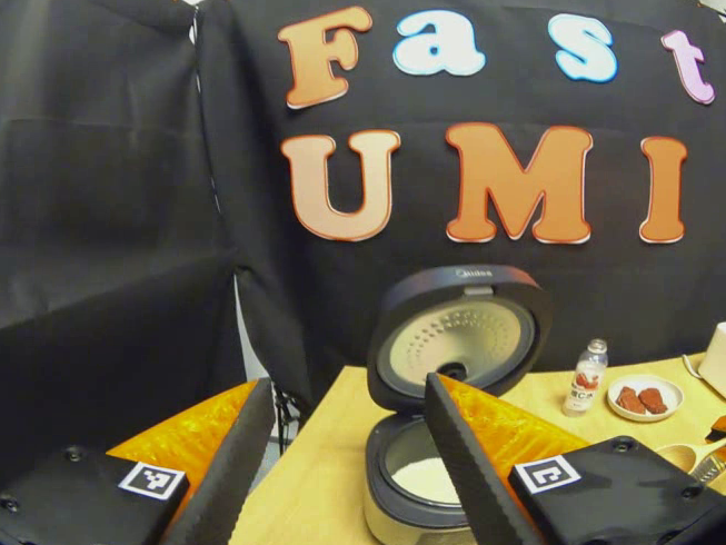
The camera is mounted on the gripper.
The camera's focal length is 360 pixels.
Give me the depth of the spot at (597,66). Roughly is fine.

about 23 in

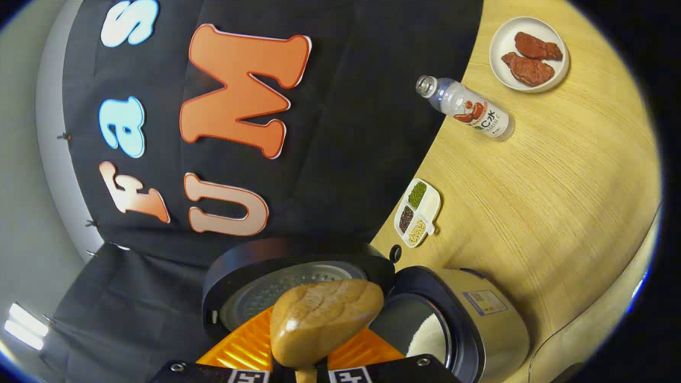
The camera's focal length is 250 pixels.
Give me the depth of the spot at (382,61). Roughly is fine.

about 19 in

